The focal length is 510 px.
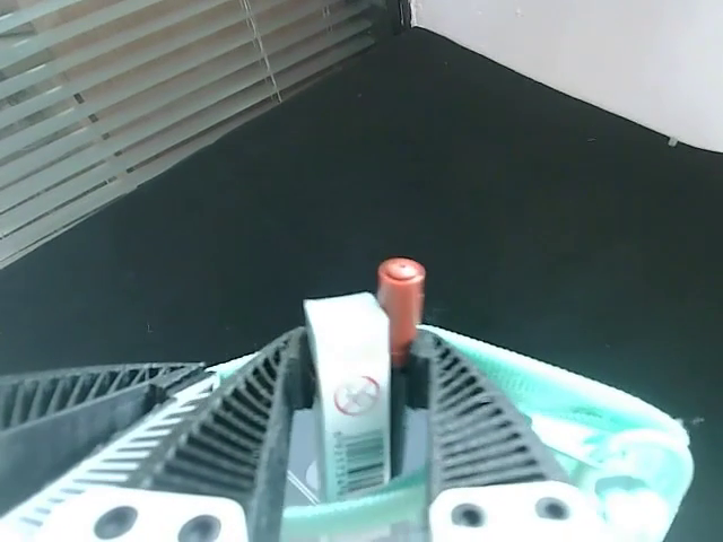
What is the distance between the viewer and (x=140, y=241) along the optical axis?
49.3 centimetres

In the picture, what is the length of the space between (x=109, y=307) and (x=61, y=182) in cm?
18.9

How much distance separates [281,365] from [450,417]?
1.56 inches

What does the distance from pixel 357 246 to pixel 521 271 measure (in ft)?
0.447

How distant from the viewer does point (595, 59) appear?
460mm

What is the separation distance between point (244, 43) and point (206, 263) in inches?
10.35

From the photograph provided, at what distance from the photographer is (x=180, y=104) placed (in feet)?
1.869

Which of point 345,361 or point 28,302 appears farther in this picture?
point 28,302

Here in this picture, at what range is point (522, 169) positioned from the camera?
459mm

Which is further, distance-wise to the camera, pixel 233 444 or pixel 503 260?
pixel 503 260

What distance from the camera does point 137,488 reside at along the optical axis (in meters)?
0.076

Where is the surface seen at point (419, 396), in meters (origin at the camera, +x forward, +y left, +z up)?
(0.118, -0.014, -0.031)

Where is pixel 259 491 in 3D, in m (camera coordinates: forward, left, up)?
(0.082, 0.016, -0.036)

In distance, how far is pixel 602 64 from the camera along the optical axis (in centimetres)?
45.9

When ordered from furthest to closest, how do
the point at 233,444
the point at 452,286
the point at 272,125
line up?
1. the point at 272,125
2. the point at 452,286
3. the point at 233,444

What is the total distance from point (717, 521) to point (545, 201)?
9.97 inches

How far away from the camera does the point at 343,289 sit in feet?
1.374

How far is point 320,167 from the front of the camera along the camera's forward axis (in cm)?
51.1

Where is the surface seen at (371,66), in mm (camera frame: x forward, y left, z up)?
(597, -15, 229)

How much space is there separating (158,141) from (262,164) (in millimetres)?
142

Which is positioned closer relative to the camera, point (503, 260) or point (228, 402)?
point (228, 402)

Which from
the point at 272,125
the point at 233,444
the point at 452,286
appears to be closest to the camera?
the point at 233,444

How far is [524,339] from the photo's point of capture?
1.191 feet
